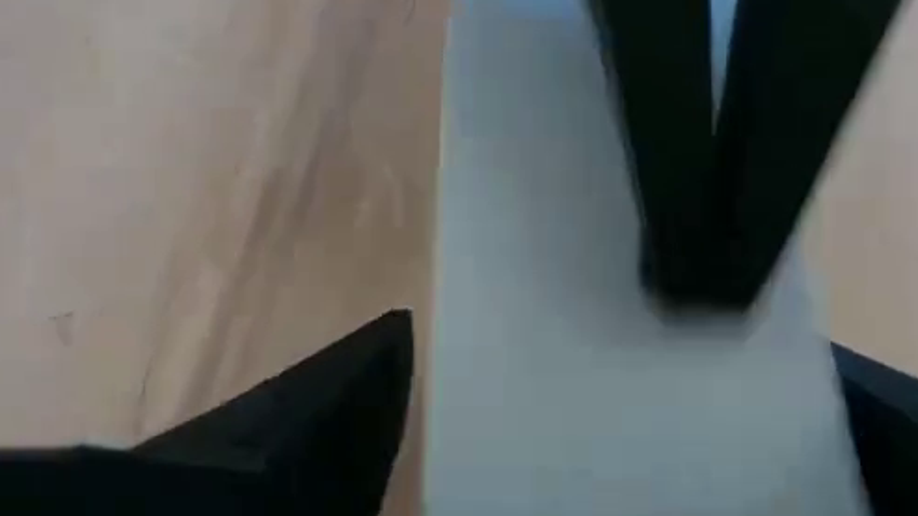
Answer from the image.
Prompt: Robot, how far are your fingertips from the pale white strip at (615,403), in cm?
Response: 3.5 cm

